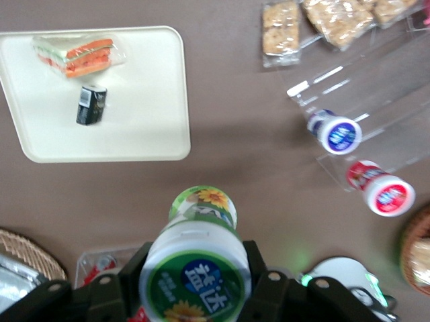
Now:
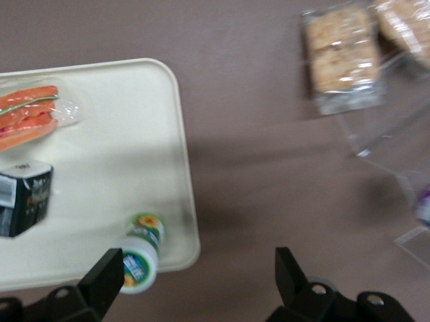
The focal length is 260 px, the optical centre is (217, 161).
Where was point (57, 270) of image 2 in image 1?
[105, 154]
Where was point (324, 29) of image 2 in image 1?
[270, 15]
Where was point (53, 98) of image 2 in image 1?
[111, 46]
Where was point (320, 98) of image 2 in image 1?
[265, 57]
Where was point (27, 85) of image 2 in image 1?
[96, 38]
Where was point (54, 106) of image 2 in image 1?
[110, 52]
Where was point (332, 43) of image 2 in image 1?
[274, 24]
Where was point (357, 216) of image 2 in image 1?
[291, 138]
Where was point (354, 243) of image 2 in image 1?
[288, 157]
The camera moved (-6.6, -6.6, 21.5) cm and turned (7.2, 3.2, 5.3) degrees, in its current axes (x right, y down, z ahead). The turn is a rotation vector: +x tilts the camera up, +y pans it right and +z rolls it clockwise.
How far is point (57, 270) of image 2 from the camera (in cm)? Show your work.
Same point in image 1: (105, 154)
Lens distortion: small
Without the rotation = (105, 154) rotated by (-7.2, -3.2, -5.3) degrees = (88, 198)
Disparity in y = 198 - 270 = -72 px
Pixels from centre = 198 - 161 = 37 px
Depth = (focal length * move down - pixels from centre * move ahead) / disparity = (260 * (-6.6) - 37 * 21.5) / (-72) = (-1716 - 795.5) / (-72) = -2511.5 / (-72) = 34.9 cm
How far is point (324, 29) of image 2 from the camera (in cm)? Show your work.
Same point in image 1: (270, 15)
Lens distortion: small
Without the rotation = (270, 15) rotated by (-7.2, -3.2, -5.3) degrees = (241, 53)
Disparity in x = 241 - 324 = -83 px
Pixels from centre = 241 - 217 = 24 px
Depth = (focal length * move right - pixels from centre * move ahead) / disparity = (260 * (-6.6) - 24 * 21.5) / (-83) = (-1716 - 516) / (-83) = -2232 / (-83) = 26.9 cm
